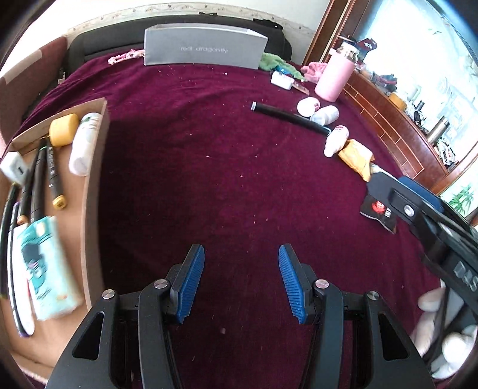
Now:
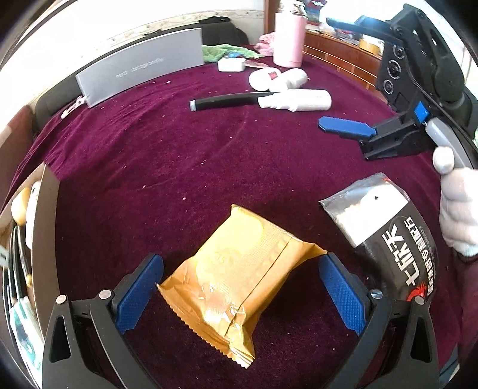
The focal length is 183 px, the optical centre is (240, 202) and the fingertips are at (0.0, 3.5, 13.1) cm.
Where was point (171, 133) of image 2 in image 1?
[231, 122]
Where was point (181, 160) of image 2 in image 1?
[239, 147]
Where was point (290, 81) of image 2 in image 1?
[327, 115]
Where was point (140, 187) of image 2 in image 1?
[204, 155]
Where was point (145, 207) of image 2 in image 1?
[208, 171]
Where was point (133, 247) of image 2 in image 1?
[196, 200]
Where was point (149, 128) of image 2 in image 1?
[211, 110]
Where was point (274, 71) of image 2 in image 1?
[317, 103]
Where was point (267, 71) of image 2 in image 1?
[313, 102]
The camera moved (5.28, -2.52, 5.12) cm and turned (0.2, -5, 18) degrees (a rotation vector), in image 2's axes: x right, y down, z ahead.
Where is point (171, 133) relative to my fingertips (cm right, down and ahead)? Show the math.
In image 1: (231, 122)
Lens distortion: too large to triangulate
Estimated depth: about 18.4 cm
Right of the camera: about -7.7 cm
Down from the camera: about -7.7 cm
Offset = (right, down, depth) - fingertips = (-7.7, -7.7, 18.4) - (0.0, 3.5, 13.1) = (-7.7, -11.2, 5.3) cm
Between the fingers? no
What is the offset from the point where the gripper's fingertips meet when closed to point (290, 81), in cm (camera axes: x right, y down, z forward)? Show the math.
In image 1: (327, 115)
Lens distortion: too large to triangulate
Estimated depth: about 21.6 cm
Right of the camera: about 7.4 cm
Down from the camera: about -17.5 cm
Offset = (right, down, depth) - fingertips = (7.4, -17.5, 21.6) - (0.0, 3.5, 13.1) = (7.4, -21.0, 8.5) cm
Between the fingers? no
